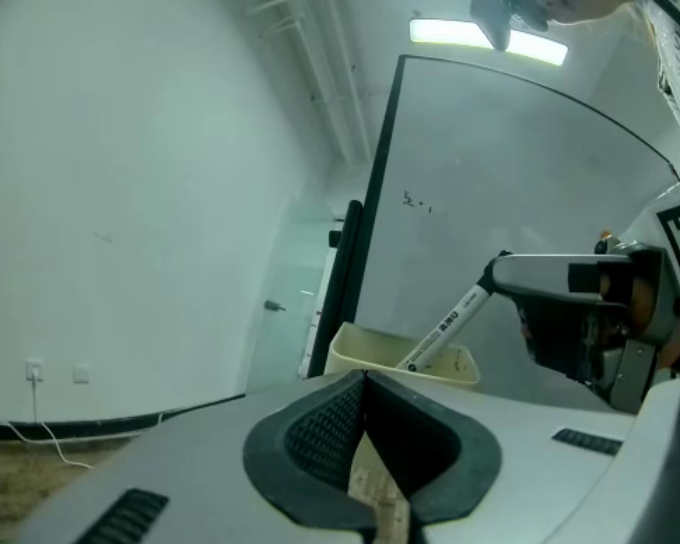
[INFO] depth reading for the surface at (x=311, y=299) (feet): 9
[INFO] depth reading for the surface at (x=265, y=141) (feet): 6
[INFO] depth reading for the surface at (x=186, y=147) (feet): 3
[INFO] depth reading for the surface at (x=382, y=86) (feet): 7
